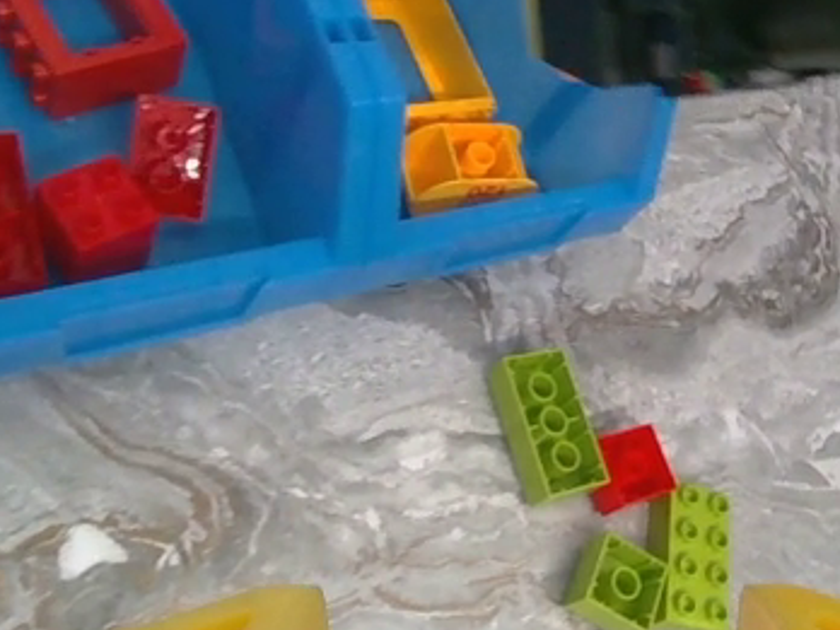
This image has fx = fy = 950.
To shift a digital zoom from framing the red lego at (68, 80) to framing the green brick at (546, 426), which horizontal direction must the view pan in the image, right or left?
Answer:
Right.
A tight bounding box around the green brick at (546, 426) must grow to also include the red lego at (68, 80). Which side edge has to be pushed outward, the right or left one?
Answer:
Left.
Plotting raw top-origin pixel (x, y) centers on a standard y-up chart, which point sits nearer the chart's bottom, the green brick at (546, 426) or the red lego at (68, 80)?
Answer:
The red lego.
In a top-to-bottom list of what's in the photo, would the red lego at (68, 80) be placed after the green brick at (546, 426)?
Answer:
No.
